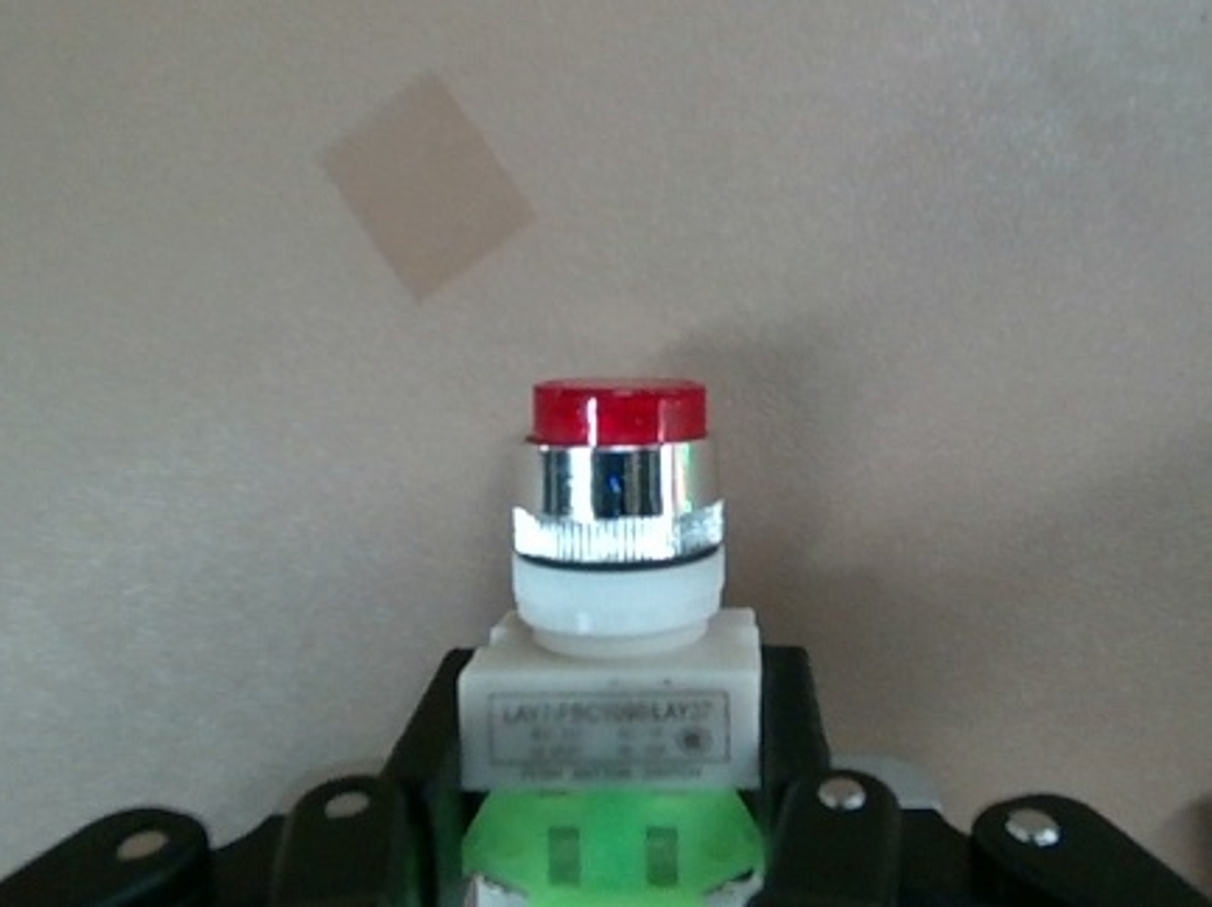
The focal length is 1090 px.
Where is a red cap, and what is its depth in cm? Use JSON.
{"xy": [578, 412], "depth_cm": 13.8}
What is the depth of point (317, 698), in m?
0.17
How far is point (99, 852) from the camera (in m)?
0.11
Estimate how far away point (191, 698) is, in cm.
17.0
